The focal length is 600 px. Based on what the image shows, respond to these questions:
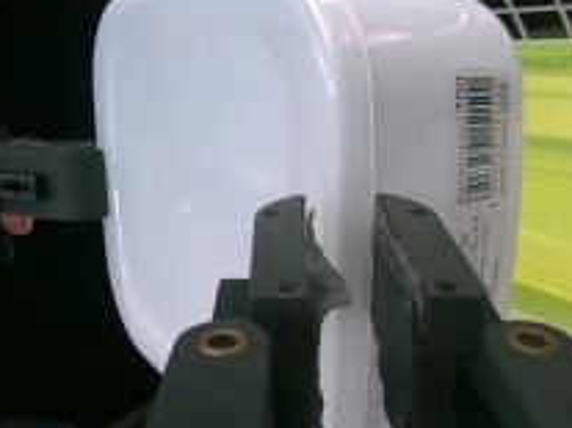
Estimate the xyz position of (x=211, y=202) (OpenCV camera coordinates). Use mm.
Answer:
(-21, -3, 171)

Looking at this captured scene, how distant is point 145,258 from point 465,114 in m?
0.117

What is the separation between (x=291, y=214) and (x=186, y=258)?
0.308 ft

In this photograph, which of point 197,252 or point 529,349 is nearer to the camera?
point 529,349

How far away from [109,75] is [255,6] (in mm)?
91

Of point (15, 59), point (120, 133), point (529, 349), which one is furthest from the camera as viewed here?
point (15, 59)

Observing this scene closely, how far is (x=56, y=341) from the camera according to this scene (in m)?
1.148

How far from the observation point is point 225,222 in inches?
6.64

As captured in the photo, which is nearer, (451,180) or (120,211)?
(451,180)

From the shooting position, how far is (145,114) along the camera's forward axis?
0.188 m

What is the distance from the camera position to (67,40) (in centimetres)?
105.6

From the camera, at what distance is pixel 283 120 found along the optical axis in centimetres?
12.2

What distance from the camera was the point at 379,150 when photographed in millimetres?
111

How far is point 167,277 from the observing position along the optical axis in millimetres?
195

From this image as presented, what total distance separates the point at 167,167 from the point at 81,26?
3.245 ft

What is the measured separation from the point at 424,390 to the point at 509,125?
94 millimetres

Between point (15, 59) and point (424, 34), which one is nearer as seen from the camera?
point (424, 34)

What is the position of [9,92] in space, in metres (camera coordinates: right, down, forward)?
(-0.474, -0.209, 1.029)

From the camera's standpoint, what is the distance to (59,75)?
41.94 inches

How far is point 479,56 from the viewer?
0.459 feet

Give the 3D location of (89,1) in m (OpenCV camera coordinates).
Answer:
(-0.346, -0.376, 1.058)

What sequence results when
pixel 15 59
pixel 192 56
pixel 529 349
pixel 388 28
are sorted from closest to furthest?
1. pixel 529 349
2. pixel 388 28
3. pixel 192 56
4. pixel 15 59

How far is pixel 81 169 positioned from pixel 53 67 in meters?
0.945
